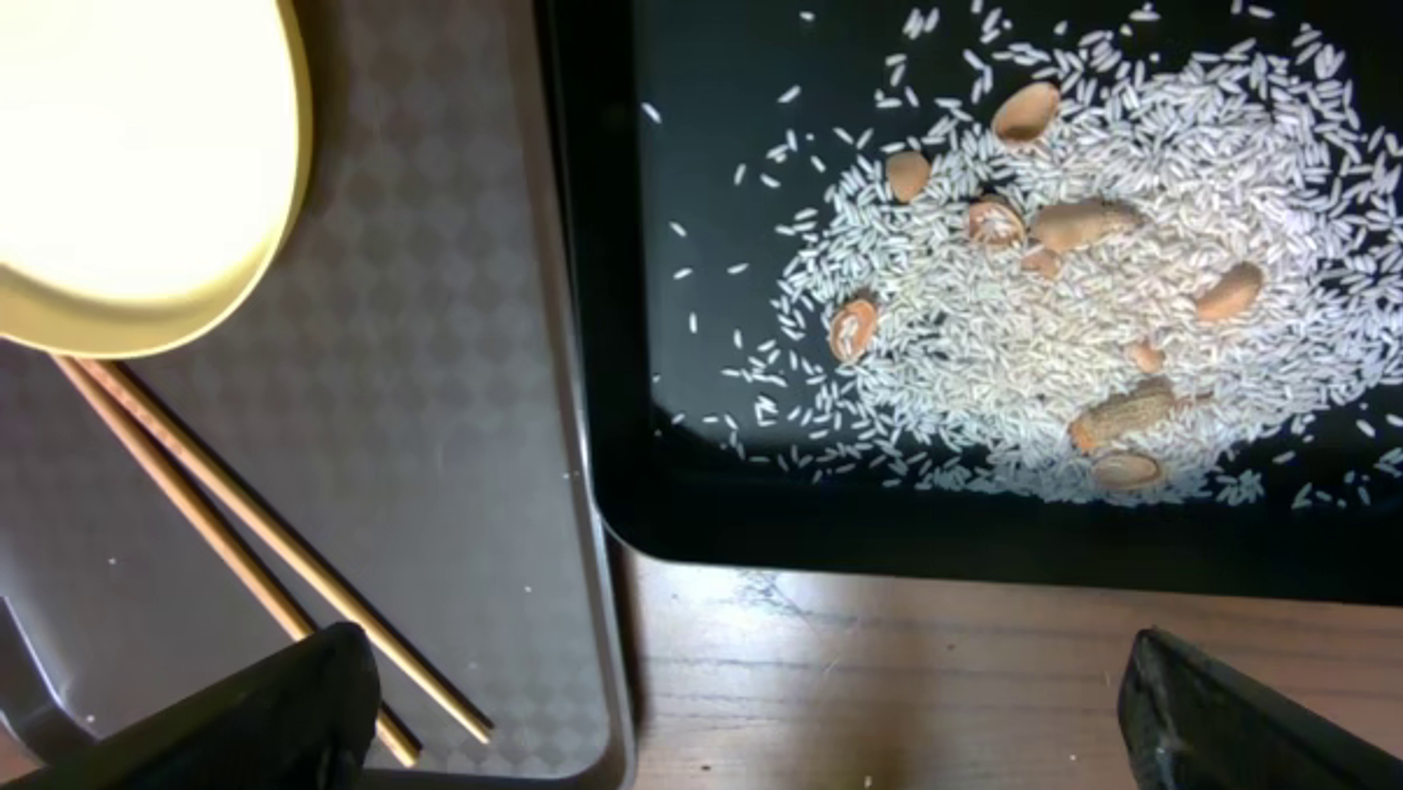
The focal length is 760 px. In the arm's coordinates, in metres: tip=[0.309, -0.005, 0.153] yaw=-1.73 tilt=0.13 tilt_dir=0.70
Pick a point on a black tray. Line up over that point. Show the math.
Black tray: at (702, 59)
Going straight down, the gripper lands at: (789, 354)
Error right in the image ≈ -0.026 m
Error up in the image ≈ 0.088 m
Image right, in the arm's axes = (cos(yaw), sin(yaw)) = (cos(-1.73), sin(-1.73)) = (-0.159, -0.987)
Image up, in the arm's axes = (-sin(yaw), cos(yaw)) = (0.987, -0.159)
Move = error right × image right + error up × image up = -0.026 × (-0.159, -0.987) + 0.088 × (0.987, -0.159) = (0.091, 0.012) m
New position = tip + move = (0.309, -0.005) + (0.091, 0.012) = (0.400, 0.007) m
Distance to move = √(0.091² + 0.012²) = 0.092 m
Lined up to begin with (within 0.02 m)? 0.092 ≥ 0.02, so no
